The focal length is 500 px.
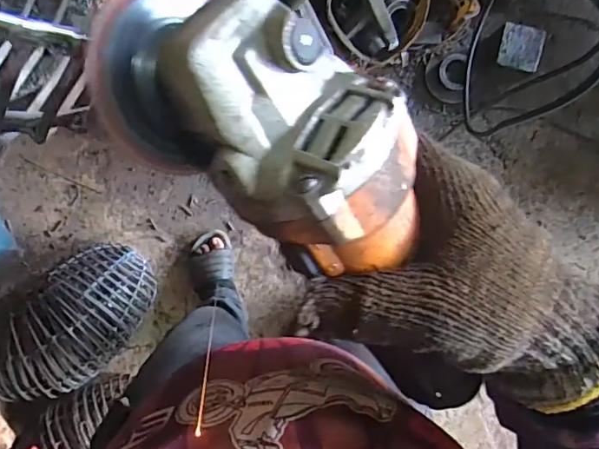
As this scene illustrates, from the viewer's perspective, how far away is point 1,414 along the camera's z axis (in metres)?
1.161

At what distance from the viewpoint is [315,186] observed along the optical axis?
0.171 metres

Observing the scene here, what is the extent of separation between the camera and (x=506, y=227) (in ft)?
0.699

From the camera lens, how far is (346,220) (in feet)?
0.608

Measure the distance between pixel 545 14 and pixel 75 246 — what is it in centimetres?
128.7

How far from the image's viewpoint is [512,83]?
1169mm

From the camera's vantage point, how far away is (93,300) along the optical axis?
111.7cm

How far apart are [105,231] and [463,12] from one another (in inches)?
39.33

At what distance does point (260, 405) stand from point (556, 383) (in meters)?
0.153

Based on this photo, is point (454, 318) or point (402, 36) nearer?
point (454, 318)

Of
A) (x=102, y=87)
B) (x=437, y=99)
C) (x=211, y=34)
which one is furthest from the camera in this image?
(x=437, y=99)

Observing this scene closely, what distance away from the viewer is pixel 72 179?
1.243m

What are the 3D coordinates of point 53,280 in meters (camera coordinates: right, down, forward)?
(-0.542, 0.124, 1.114)

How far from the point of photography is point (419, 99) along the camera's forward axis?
48.38 inches

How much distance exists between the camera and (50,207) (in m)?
1.249

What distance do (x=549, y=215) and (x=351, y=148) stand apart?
124.5cm

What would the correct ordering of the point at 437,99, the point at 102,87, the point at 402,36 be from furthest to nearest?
the point at 437,99 > the point at 402,36 > the point at 102,87

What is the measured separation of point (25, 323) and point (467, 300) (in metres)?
1.169

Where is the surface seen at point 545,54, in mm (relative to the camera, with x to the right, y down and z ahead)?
(606, -419, 1217)

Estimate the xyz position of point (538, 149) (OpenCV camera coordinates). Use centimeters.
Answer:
(59.6, -18.6, 123.1)

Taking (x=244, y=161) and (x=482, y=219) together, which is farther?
(x=482, y=219)

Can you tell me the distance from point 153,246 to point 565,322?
3.776 ft

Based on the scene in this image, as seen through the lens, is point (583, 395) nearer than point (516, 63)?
Yes
